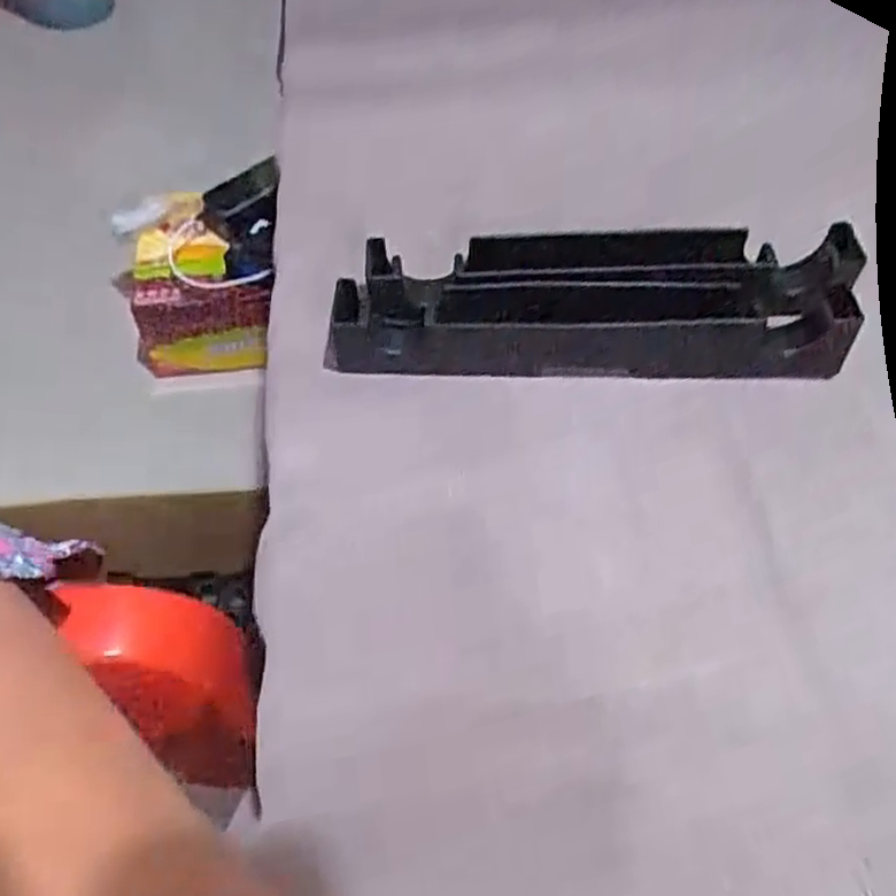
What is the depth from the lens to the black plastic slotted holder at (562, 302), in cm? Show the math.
Edge pixels: (332, 305), (859, 305)
Actual size parallel to the image plane ≈ 21.0 cm
Apparent size = 859 - 332 = 527 px
Focal length ≈ 850 px
Depth = focal length × actual size / apparent size = 850 × 21.0 / 527 = 33.9 cm
